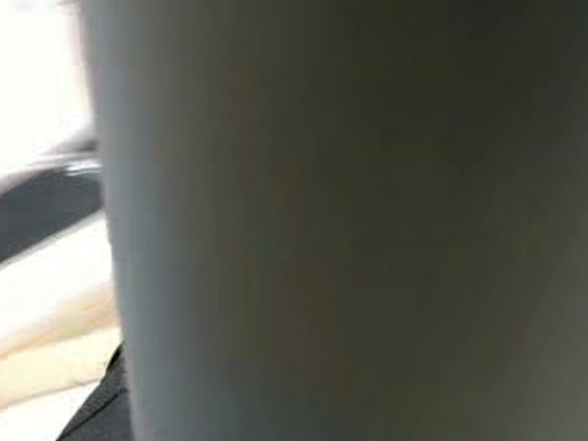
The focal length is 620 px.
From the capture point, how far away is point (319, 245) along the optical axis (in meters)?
0.047

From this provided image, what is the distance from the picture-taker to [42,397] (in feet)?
0.997

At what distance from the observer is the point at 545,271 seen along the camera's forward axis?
46 mm

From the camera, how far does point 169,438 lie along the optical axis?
61mm

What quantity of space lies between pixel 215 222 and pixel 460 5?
0.077 feet

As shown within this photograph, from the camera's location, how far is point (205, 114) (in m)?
0.046

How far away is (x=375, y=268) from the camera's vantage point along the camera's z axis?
1.85 inches

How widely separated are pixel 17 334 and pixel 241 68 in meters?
0.304

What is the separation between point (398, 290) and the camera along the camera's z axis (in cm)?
4.8

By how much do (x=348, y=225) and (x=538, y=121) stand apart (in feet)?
0.048

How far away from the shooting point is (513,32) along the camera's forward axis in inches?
1.60

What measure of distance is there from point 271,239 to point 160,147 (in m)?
0.012

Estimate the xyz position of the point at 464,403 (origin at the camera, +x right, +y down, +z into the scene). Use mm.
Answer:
(14, 15, 51)

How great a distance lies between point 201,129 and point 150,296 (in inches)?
0.70

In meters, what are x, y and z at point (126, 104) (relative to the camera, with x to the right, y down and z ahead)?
(-0.013, -0.009, 0.050)

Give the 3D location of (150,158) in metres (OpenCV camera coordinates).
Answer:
(-0.012, -0.005, 0.050)

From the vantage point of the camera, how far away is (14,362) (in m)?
0.298
